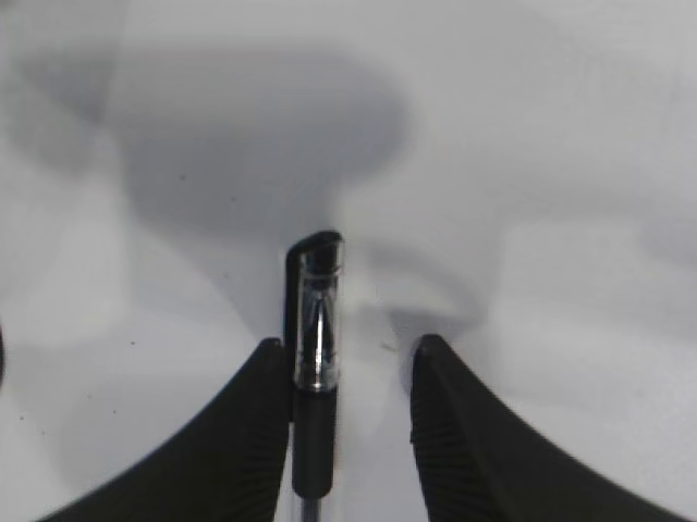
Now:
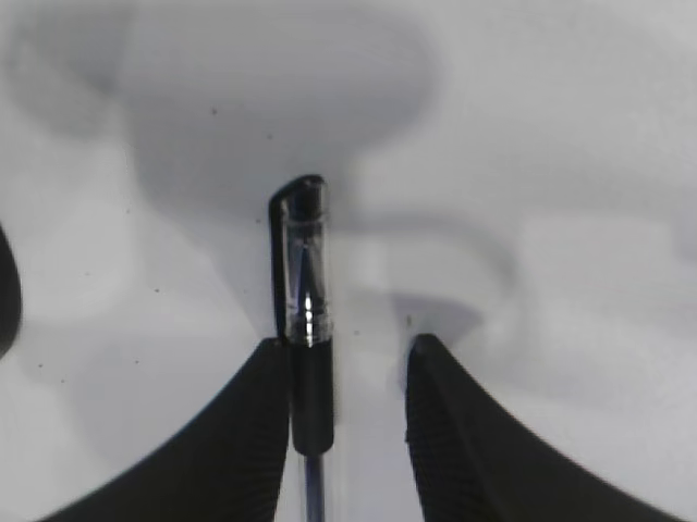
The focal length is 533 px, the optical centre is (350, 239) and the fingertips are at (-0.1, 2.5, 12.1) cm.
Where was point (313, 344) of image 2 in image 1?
[319, 390]
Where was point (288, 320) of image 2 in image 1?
[297, 365]
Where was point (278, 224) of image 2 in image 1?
[295, 274]
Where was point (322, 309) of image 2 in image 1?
[331, 358]
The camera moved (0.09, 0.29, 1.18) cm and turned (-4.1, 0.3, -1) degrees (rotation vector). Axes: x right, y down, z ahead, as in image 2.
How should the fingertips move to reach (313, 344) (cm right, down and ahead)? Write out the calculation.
In image 1: (319, 390)
Lens distortion: small
With the camera's turn undone = (319, 390) rotated by (4.1, -0.3, 1) degrees = (315, 349)
Shift in y = 349 - 344 = 5 px, too small to triangulate
Estimated depth ~ 11.2 cm
Right of the camera = (x - centre x) * depth / focal length = (313 - 350) * 11.2 / 533 = -0.8 cm
Down from the camera = (y - centre y) * depth / focal length = (344 - 239) * 11.2 / 533 = 2.2 cm
From the fingertips = (right, down, depth) - fingertips = (-0.8, 2.2, 11.2) - (-0.1, 2.5, 12.1) = (-0.7, -0.3, -0.9) cm
Would the fingertips close on that exact spot? yes
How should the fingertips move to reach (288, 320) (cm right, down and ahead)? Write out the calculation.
In image 1: (297, 365)
Lens distortion: small
With the camera's turn undone = (297, 365) rotated by (4.1, -0.3, 1) degrees = (293, 324)
Shift in x = 293 - 288 = 5 px, too small to triangulate
Estimated depth ~ 11.1 cm
Right of the camera = (x - centre x) * depth / focal length = (288 - 350) * 11.1 / 533 = -1.3 cm
Down from the camera = (y - centre y) * depth / focal length = (320 - 239) * 11.1 / 533 = 1.7 cm
From the fingertips = (right, down, depth) - fingertips = (-1.3, 1.7, 11.1) - (-0.1, 2.5, 12.1) = (-1.2, -0.8, -1.0) cm
Would the fingertips close on that exact spot? maybe
